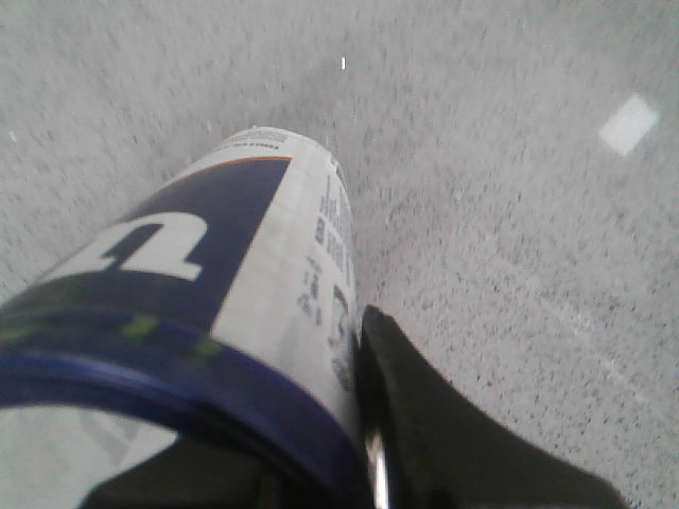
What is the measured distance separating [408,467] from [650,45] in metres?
0.40

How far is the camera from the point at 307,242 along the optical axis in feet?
0.39

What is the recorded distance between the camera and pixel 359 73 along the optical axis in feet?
1.07

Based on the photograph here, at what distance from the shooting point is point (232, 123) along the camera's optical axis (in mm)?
307

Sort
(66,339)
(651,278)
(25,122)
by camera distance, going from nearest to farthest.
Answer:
(66,339)
(25,122)
(651,278)

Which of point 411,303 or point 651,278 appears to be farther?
point 651,278

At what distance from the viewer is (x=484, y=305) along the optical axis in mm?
306

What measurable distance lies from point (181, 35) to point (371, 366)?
27.8 centimetres

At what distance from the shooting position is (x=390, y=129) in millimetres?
322

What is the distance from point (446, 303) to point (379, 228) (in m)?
0.06

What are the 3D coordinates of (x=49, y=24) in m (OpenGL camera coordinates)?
(-0.169, 0.120, -0.305)

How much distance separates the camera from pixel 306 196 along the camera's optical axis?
0.14 m

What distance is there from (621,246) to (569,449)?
127 mm

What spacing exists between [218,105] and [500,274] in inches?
7.70

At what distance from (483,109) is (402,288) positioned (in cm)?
12.9

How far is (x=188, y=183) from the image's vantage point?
0.13 m

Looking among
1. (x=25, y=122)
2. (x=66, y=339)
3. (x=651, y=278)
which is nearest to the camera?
(x=66, y=339)

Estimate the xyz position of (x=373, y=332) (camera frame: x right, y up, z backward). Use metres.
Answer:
(0.007, -0.021, -0.109)

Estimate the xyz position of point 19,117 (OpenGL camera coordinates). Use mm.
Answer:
(-177, 63, -290)

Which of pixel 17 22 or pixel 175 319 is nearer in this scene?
pixel 175 319

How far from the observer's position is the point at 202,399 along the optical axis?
7.2cm

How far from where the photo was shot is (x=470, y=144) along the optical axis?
0.33 meters
